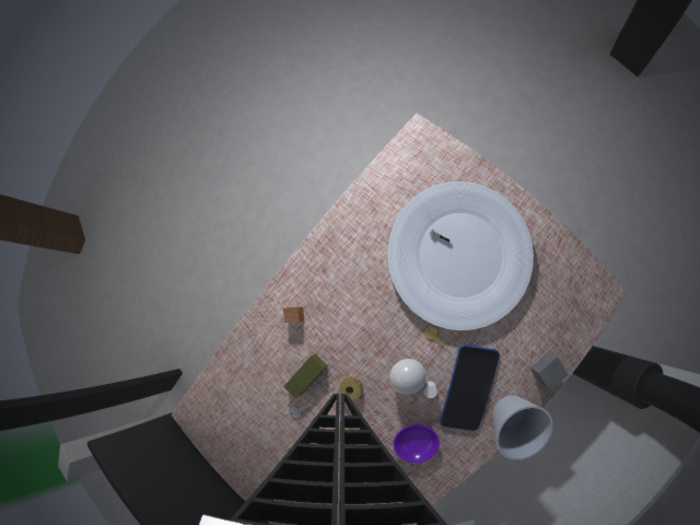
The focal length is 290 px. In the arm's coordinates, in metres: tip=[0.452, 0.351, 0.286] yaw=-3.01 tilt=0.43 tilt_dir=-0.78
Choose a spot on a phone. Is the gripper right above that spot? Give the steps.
Phone: at (469, 387)
Where the gripper would land: (395, 330)
Error right in the image ≈ 0.123 m
Error up in the image ≈ -0.090 m
Image right, in the arm's axes = (cos(yaw), sin(yaw)) = (cos(-3.01), sin(-3.01)) = (-0.991, -0.131)
Image up, in the arm's axes = (-sin(yaw), cos(yaw)) = (0.131, -0.991)
Move = error right * image right + error up * image up = 0.123 * (-0.991, -0.131) + (-0.090) * (0.131, -0.991) = (-0.134, 0.073) m
New position = tip + move = (0.452, 0.351) + (-0.134, 0.073) = (0.318, 0.424) m
Length of the move = sqrt((-0.134)^2 + 0.073^2) = 0.153 m
Lined up (within 0.02 m)? 0.153 >= 0.02, so no
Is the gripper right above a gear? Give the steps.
Gear: at (352, 384)
Where the gripper would land: (395, 330)
Error right in the image ≈ -0.063 m
Error up in the image ≈ -0.089 m
Image right, in the arm's axes = (cos(yaw), sin(yaw)) = (cos(-3.01), sin(-3.01)) = (-0.991, -0.131)
Image up, in the arm's axes = (-sin(yaw), cos(yaw)) = (0.131, -0.991)
Move = error right * image right + error up * image up = -0.063 * (-0.991, -0.131) + (-0.089) * (0.131, -0.991) = (0.051, 0.096) m
New position = tip + move = (0.452, 0.351) + (0.051, 0.096) = (0.503, 0.447) m
Length of the move = sqrt(0.051^2 + 0.096^2) = 0.109 m
Lined up (within 0.02 m)? 0.109 >= 0.02, so no
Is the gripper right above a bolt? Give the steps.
Bolt: at (439, 235)
Where the gripper would land: (395, 330)
Error right in the image ≈ 0.068 m
Error up in the image ≈ 0.149 m
Image right, in the arm's axes = (cos(yaw), sin(yaw)) = (cos(-3.01), sin(-3.01)) = (-0.991, -0.131)
Image up, in the arm's axes = (-sin(yaw), cos(yaw)) = (0.131, -0.991)
Move = error right * image right + error up * image up = 0.068 * (-0.991, -0.131) + 0.149 * (0.131, -0.991) = (-0.048, -0.157) m
New position = tip + move = (0.452, 0.351) + (-0.048, -0.157) = (0.404, 0.194) m
Length of the move = sqrt((-0.048)^2 + (-0.157)^2) = 0.164 m
Lined up (within 0.02 m)? 0.164 >= 0.02, so no
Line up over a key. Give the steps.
Key: at (433, 335)
Where the gripper would land: (395, 330)
Error right in the image ≈ 0.061 m
Error up in the image ≈ -0.006 m
Image right, in the arm's axes = (cos(yaw), sin(yaw)) = (cos(-3.01), sin(-3.01)) = (-0.991, -0.131)
Image up, in the arm's axes = (-sin(yaw), cos(yaw)) = (0.131, -0.991)
Move = error right * image right + error up * image up = 0.061 * (-0.991, -0.131) + (-0.006) * (0.131, -0.991) = (-0.061, -0.002) m
New position = tip + move = (0.452, 0.351) + (-0.061, -0.002) = (0.391, 0.349) m
Length of the move = sqrt((-0.061)^2 + (-0.002)^2) = 0.061 m
Already lined up (within 0.02 m)? 0.061 >= 0.02, so no
